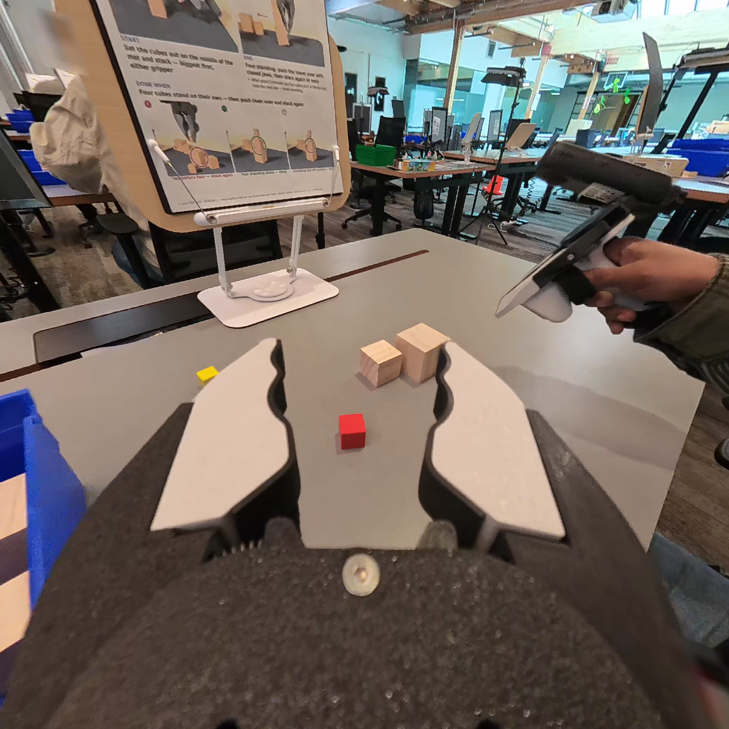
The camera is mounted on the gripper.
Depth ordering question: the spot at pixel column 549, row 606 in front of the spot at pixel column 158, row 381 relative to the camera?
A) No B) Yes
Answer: B
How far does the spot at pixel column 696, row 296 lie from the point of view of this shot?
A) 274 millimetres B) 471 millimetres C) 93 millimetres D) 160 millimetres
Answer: A
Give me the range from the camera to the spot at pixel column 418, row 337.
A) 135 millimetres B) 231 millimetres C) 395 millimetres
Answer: C
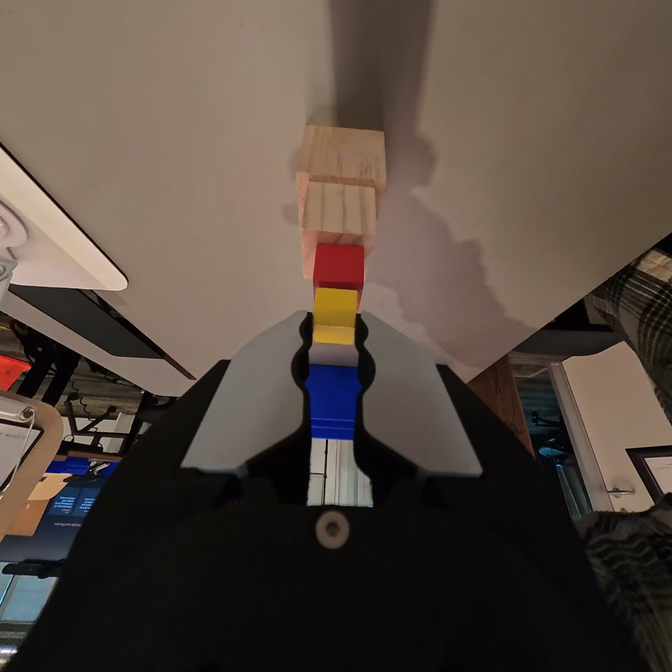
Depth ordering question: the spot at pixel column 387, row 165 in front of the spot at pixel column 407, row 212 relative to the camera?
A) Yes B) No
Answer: A
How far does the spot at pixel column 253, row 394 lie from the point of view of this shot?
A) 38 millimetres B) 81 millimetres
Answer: B
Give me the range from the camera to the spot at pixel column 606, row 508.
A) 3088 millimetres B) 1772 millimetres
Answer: B
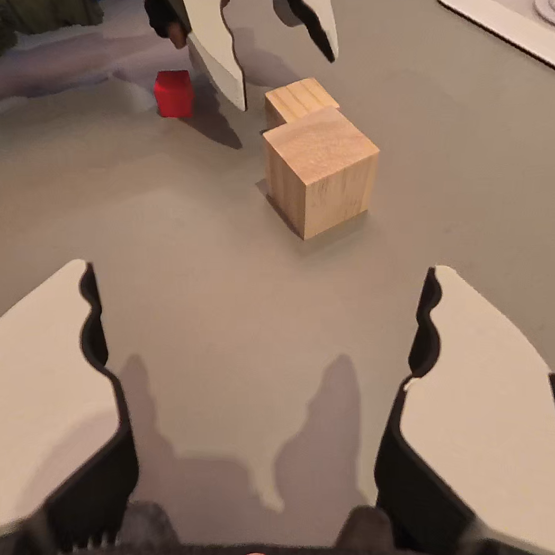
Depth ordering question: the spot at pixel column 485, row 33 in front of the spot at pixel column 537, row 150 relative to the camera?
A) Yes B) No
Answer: B
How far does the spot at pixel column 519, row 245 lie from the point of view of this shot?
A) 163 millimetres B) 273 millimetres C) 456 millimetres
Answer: B
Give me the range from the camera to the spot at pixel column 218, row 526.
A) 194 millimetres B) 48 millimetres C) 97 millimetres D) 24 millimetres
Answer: A
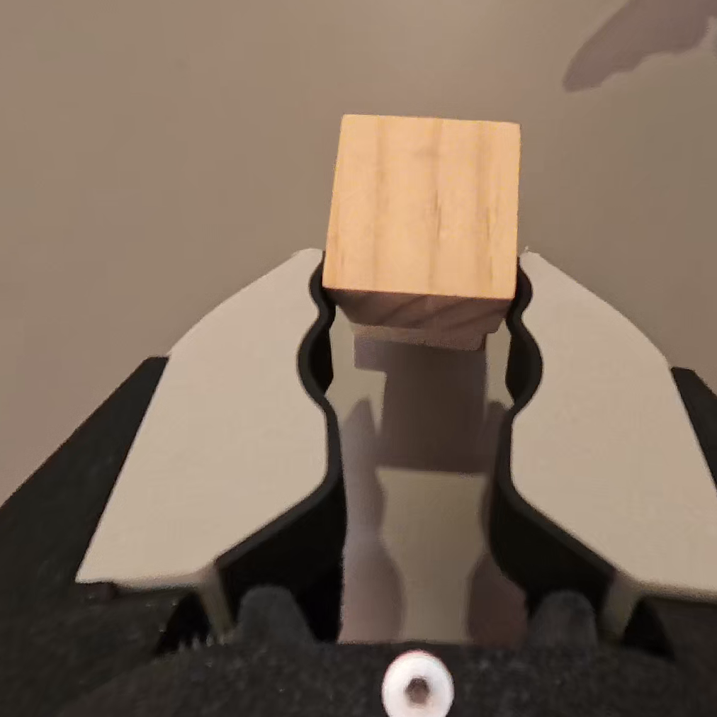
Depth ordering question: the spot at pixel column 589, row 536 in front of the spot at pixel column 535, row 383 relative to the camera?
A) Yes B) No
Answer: A
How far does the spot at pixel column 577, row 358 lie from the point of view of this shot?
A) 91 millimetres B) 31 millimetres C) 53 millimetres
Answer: A
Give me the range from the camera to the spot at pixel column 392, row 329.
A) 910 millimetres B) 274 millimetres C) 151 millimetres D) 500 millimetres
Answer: C
